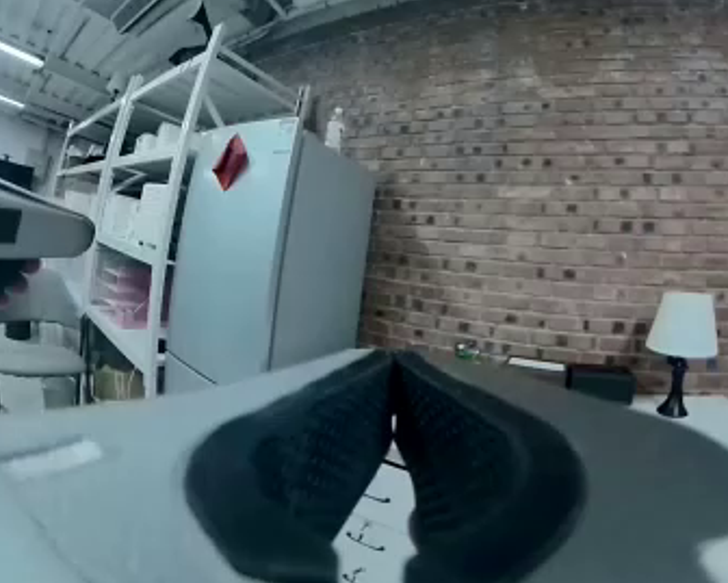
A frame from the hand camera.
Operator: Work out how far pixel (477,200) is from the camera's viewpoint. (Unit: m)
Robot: 1.200m.
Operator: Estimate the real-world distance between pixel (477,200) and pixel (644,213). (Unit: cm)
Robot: 63.0cm.
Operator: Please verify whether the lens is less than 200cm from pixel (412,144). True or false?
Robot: True.
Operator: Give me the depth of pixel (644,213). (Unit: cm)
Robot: 89.3cm.
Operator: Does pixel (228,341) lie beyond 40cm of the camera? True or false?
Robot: True.
